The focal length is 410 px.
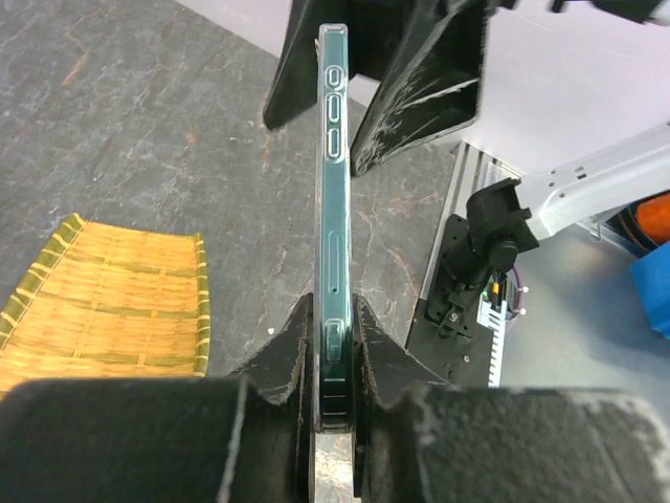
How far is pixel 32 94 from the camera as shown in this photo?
0.496m

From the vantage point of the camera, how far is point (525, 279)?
0.627 m

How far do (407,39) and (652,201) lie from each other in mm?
761

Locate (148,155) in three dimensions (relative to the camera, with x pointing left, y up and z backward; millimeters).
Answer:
(240, 121, -508)

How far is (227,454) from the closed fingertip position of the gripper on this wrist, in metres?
0.111

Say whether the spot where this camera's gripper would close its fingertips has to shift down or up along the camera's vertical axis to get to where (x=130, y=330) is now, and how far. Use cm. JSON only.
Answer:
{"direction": "down", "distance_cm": 5.5}

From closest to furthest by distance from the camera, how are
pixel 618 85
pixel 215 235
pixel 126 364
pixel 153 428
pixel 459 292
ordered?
pixel 153 428
pixel 126 364
pixel 215 235
pixel 459 292
pixel 618 85

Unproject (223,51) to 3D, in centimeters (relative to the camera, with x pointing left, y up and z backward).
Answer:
(19.3, 33.0, -67.1)

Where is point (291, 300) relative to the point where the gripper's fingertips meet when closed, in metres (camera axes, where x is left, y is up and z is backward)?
(0.055, -0.035, -0.321)

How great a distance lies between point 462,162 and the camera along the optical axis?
735 millimetres

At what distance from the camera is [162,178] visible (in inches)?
19.58

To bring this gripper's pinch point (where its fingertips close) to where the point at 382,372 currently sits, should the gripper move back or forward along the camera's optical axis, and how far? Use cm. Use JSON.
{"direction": "back", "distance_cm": 6.9}

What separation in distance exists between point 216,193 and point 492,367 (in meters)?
0.410

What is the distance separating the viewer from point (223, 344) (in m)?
0.416

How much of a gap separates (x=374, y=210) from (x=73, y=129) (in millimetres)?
395

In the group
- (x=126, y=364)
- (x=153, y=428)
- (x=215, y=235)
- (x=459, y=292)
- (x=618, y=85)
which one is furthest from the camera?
(x=618, y=85)

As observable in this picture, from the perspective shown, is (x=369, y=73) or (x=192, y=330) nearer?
(x=369, y=73)

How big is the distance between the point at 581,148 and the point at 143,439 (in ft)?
2.742

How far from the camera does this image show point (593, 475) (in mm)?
30

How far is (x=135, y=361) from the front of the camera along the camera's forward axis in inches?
14.63

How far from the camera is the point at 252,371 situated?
8.2 centimetres

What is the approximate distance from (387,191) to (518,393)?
60.5cm

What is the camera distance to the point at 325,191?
0.126m

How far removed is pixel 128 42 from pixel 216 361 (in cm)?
50.3

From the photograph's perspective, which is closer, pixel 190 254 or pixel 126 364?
pixel 126 364

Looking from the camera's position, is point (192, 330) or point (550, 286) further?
point (550, 286)

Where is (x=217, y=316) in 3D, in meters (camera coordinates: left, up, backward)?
(0.129, -0.067, -0.429)
